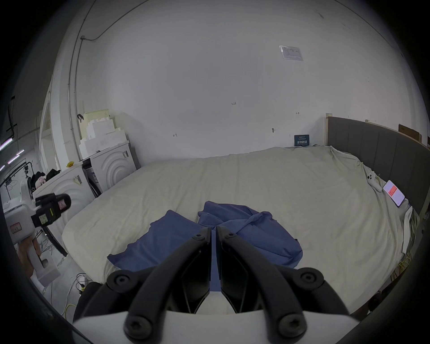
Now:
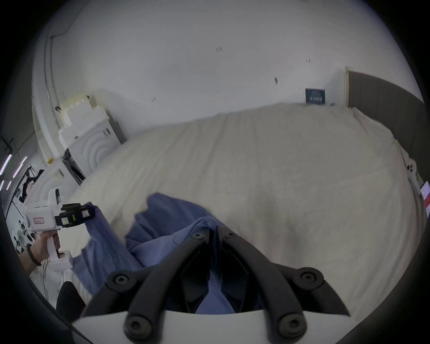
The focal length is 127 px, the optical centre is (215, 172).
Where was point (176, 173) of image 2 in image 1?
[218, 192]
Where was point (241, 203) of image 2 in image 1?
[263, 204]
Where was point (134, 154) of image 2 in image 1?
[164, 179]
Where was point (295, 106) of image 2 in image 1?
[286, 148]
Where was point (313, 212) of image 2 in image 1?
[299, 205]
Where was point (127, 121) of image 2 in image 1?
[145, 149]
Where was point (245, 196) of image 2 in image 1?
[265, 201]
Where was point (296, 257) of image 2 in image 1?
[295, 221]
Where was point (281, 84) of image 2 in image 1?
[276, 132]
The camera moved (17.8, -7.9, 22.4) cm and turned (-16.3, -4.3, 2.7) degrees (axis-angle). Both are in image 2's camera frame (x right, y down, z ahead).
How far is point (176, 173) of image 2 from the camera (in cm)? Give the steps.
Match in image 1: (218, 192)
Lens distortion: small
Without the rotation = (218, 192) rotated by (16.3, 4.3, -2.7) degrees = (228, 155)
Disparity in x = 228 − 176 = 52 px
Pixels from centre = 228 − 215 = 13 px
Depth = (focal length × move right − pixels from centre × move ahead) / disparity = (127 × 17.8 − 13 × 22.4) / 52 = (2260.6 − 291.2) / 52 = 1969.4 / 52 = 37.9 cm
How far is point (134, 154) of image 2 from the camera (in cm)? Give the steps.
Match in image 1: (164, 179)
Lens distortion: too large to triangulate
Estimated depth ≈ 65.0 cm
